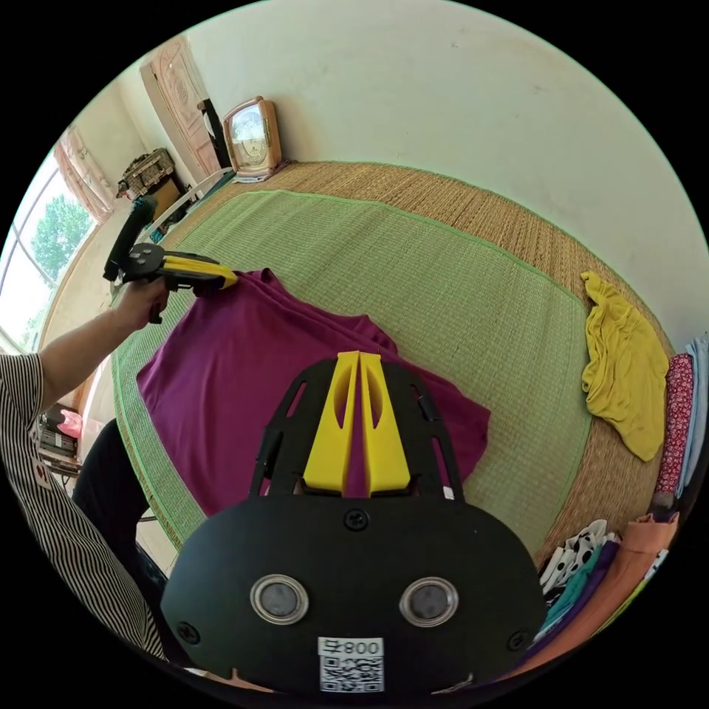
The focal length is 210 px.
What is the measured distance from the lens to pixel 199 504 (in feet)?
0.677

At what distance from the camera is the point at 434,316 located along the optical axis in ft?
0.881

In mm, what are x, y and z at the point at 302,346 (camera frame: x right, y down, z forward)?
(-76, -18, 277)

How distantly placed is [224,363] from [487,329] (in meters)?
0.392

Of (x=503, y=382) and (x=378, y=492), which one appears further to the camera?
(x=503, y=382)

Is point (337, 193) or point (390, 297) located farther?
point (337, 193)

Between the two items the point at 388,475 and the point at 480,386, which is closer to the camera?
the point at 388,475

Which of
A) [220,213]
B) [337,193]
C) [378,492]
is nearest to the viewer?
[378,492]

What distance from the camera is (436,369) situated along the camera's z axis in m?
0.241

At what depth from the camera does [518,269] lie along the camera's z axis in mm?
277

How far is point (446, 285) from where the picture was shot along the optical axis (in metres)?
0.284

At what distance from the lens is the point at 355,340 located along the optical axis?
257mm

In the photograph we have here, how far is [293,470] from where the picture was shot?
0.061 metres

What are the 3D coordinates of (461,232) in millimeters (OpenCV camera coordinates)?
(198, -241, 322)

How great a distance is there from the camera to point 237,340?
30.0 cm

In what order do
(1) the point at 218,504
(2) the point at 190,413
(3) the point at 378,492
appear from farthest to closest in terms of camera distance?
(2) the point at 190,413 → (1) the point at 218,504 → (3) the point at 378,492

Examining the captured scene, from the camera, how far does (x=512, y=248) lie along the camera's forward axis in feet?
0.973

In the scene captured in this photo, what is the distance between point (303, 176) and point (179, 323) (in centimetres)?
59.7

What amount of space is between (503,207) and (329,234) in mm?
426

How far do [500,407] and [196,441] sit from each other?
0.425 meters

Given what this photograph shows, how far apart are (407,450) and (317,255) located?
36.6 cm

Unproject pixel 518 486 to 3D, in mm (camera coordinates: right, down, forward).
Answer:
(188, 148, 171)

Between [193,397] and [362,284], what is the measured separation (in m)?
0.329
